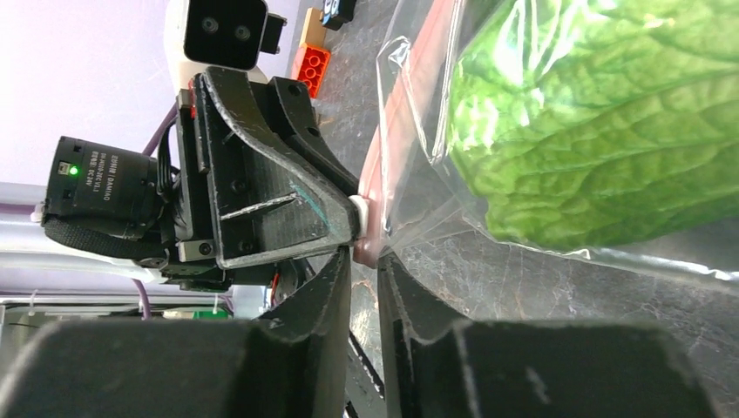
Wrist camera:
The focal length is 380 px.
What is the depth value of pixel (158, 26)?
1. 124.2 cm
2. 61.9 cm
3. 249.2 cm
2
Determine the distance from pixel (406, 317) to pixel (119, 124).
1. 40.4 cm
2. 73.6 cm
2
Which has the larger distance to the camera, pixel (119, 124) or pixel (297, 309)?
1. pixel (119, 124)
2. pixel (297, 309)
1
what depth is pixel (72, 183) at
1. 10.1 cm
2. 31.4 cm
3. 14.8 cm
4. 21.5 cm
4
